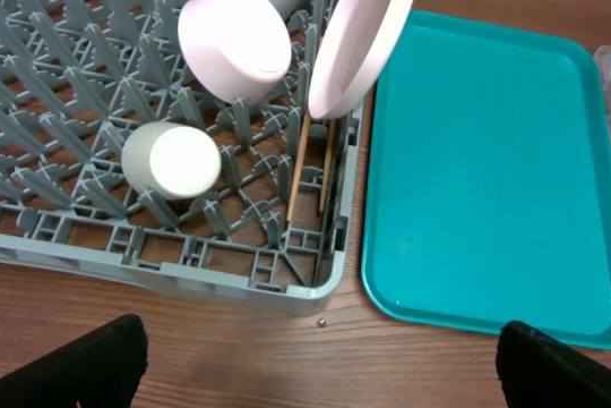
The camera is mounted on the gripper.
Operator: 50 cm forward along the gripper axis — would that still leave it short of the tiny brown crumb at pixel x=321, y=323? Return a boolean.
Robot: false
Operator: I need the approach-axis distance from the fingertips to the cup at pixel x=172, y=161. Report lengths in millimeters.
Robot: Approximately 205 mm.
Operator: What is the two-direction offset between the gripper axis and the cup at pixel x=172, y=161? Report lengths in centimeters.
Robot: The alignment correction needed for the cup at pixel x=172, y=161 in the gripper frame is 11.9 cm left and 2.5 cm down.
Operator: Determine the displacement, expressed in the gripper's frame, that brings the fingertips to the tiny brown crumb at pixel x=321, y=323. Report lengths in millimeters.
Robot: Move the gripper 1 mm left, 195 mm down and 206 mm forward.
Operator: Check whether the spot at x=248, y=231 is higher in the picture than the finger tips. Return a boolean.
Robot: True.
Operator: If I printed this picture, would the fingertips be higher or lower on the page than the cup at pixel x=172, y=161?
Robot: The fingertips are lower in the picture.
